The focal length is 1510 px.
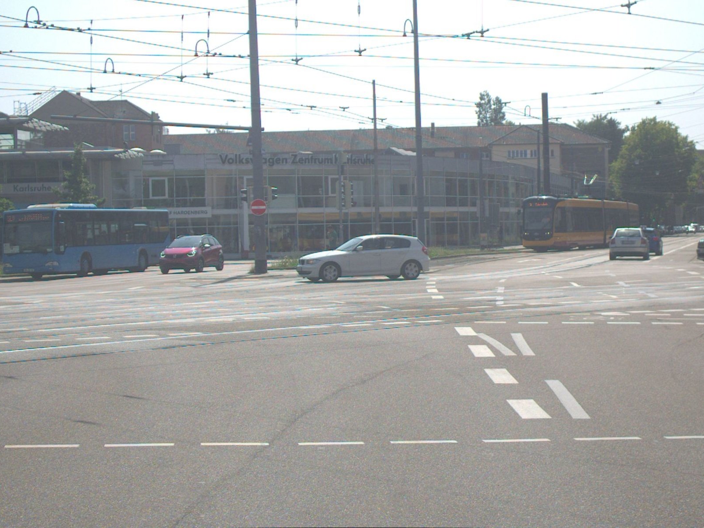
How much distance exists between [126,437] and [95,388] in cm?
373

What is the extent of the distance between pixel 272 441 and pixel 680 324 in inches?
523

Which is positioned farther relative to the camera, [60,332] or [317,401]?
[60,332]

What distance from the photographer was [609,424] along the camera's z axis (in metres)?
12.4

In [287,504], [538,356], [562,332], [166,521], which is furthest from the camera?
[562,332]

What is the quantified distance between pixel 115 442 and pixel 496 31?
21.5 metres

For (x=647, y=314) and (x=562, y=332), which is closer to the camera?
(x=562, y=332)

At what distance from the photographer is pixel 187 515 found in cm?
835

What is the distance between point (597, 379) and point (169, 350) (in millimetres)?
5874

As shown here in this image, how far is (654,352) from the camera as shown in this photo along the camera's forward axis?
741 inches

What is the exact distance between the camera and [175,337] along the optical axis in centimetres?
2159

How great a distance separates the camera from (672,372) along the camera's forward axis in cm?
1665

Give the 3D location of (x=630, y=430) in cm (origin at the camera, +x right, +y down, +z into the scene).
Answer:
(225, 134, 1221)

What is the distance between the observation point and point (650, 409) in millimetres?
13505

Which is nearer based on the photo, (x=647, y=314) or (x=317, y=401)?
(x=317, y=401)

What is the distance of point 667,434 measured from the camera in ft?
38.7

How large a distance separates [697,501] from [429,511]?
5.19 feet

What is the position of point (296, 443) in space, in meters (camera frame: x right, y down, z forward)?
(-0.41, 1.32, 11.19)

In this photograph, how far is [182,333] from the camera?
22.6 meters

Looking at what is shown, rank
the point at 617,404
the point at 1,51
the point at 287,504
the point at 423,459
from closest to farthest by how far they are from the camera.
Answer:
the point at 287,504 → the point at 423,459 → the point at 617,404 → the point at 1,51

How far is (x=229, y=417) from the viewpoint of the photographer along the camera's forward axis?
12.8 m

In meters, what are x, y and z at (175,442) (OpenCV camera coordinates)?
(-1.32, 1.32, 11.25)

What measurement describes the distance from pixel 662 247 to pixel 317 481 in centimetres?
6822
